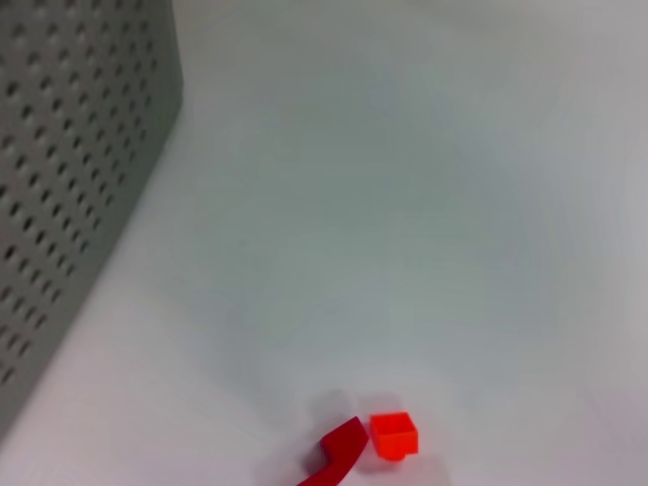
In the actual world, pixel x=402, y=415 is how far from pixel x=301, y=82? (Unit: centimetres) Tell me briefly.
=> roughly 16.7 cm
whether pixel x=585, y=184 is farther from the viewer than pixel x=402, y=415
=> Yep.
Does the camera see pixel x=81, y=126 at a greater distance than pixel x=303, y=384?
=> Nope.
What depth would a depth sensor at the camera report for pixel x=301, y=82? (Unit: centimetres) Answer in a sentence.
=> The depth is 30.7 cm.
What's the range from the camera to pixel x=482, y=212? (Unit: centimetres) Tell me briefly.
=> 28.7 cm, roughly.
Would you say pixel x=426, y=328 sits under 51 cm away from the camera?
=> Yep.
